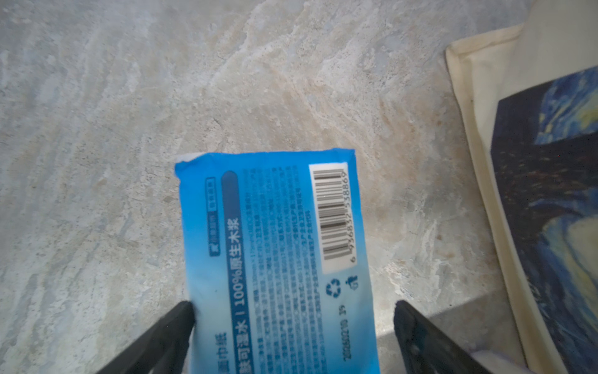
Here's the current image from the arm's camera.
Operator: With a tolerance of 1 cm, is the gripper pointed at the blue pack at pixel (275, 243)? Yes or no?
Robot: No.
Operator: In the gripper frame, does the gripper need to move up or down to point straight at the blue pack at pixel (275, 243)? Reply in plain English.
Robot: In the gripper frame, the vertical direction toward the blue pack at pixel (275, 243) is up.
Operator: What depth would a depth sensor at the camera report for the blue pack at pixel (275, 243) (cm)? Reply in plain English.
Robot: The camera's distance to the blue pack at pixel (275, 243) comes out to 8.9 cm.
